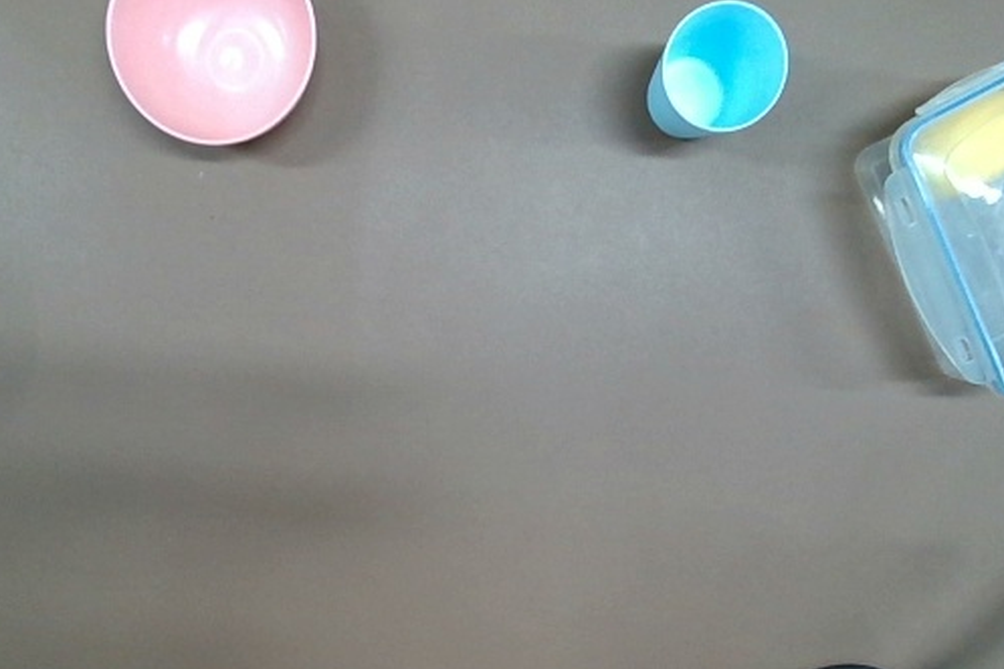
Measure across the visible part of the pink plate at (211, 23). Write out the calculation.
Physical span ≈ 13.5 cm
Edge pixels: (108, 38), (316, 38)
Span in the image = 316 - 108 = 208 px
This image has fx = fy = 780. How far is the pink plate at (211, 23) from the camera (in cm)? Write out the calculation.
Distance = focal length × physical span / span in the image = 780 × 13.5 / 208 = 50.6 cm
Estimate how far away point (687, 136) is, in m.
0.539
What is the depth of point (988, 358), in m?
0.507
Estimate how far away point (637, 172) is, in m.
0.562
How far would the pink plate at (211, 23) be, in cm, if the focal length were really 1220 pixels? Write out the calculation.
Distance = focal length × physical span / span in the image = 1220 × 13.5 / 208 = 79.2 cm
